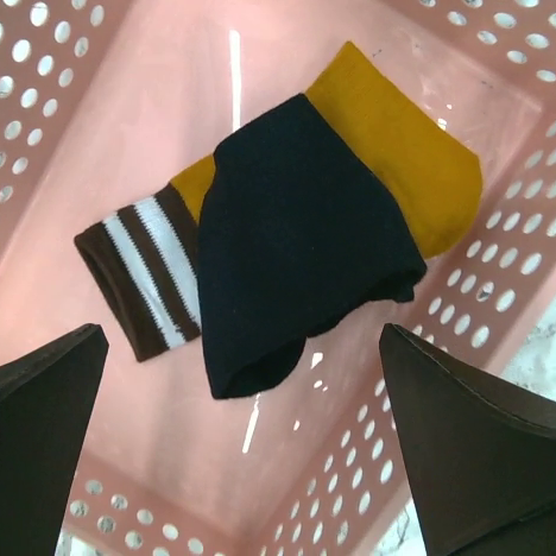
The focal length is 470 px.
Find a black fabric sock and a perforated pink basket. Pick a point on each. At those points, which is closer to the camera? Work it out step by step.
Black fabric sock: at (303, 235), depth ≈ 17.5 cm
Perforated pink basket: at (61, 101), depth ≈ 20.9 cm
Depths: 17.5 < 20.9
Closer: black fabric sock
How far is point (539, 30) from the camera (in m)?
0.169
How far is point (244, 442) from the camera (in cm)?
24.3
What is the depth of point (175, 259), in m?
0.224
